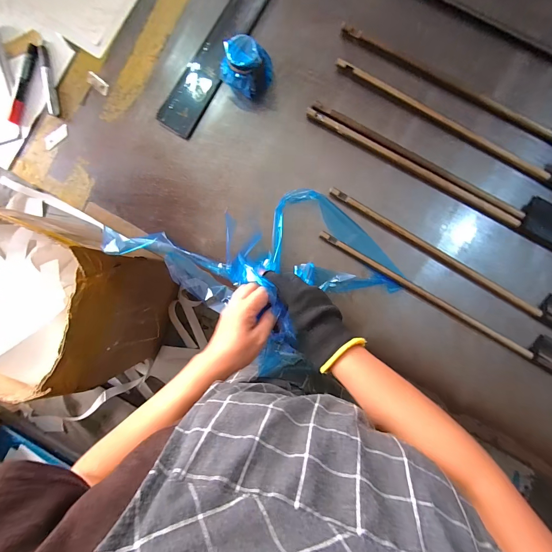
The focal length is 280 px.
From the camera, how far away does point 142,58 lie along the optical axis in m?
0.485

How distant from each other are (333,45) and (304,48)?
0.049 metres

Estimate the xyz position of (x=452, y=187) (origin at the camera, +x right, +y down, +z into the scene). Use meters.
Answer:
(0.278, -0.139, 0.446)

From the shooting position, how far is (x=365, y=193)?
0.458 metres

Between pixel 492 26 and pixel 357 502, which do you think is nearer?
pixel 357 502

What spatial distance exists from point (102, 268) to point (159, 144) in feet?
1.401

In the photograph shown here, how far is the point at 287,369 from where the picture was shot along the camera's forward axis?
0.445 metres

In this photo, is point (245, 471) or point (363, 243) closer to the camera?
point (245, 471)

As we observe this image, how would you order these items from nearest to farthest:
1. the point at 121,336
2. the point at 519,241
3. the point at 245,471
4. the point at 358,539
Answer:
1. the point at 358,539
2. the point at 245,471
3. the point at 519,241
4. the point at 121,336

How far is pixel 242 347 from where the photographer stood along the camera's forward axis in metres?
0.347

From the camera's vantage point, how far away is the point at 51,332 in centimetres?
75.6

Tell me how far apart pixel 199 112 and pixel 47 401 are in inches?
48.09

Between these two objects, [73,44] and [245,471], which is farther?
[73,44]

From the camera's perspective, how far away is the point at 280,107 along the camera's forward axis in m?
0.473

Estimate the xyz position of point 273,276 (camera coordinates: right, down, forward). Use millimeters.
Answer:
(-4, 1, 386)

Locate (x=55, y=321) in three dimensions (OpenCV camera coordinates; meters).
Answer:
(-0.585, 0.120, 0.753)

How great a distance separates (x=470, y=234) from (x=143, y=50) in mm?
624

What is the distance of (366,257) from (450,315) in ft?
0.528

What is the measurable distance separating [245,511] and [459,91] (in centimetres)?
61.4

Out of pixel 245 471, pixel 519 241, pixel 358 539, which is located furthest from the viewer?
pixel 519 241

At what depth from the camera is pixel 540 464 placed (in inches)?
17.48

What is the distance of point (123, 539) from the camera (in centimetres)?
14.9

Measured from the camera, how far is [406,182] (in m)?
0.449
